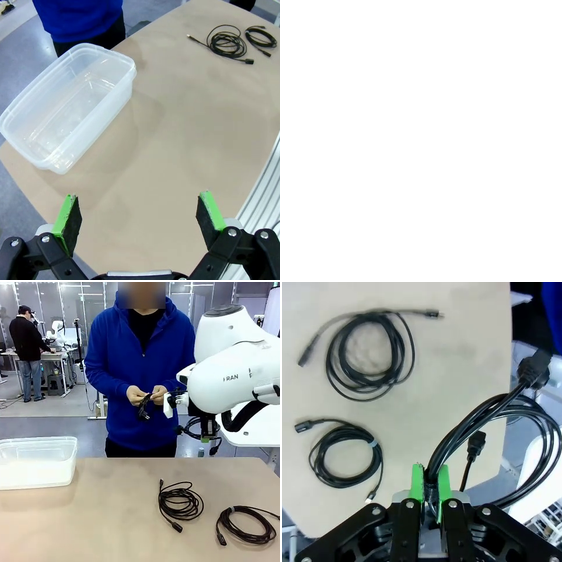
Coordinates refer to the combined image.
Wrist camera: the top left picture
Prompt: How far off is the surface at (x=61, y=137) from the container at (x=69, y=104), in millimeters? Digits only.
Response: 102

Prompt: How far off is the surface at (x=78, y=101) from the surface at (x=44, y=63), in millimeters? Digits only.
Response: 1838

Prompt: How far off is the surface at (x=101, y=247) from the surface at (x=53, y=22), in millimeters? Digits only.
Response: 849

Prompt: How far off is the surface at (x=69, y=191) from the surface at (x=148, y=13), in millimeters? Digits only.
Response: 2551

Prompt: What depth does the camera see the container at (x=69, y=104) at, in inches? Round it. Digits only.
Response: 22

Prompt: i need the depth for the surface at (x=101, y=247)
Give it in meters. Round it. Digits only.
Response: 0.40

